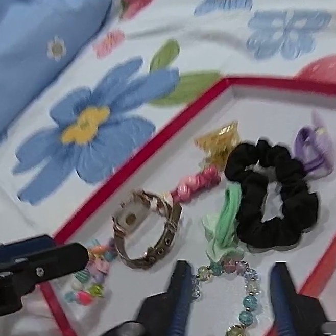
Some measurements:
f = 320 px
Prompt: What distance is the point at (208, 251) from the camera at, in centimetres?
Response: 20.7 centimetres.

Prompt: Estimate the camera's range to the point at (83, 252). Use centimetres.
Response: 19.3 centimetres.

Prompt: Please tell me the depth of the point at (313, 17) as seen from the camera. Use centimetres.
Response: 32.7 centimetres.

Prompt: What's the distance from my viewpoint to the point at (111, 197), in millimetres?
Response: 299 millimetres.

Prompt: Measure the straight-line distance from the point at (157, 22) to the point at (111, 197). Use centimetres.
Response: 37.6 centimetres.

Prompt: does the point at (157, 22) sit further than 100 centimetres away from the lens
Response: No.

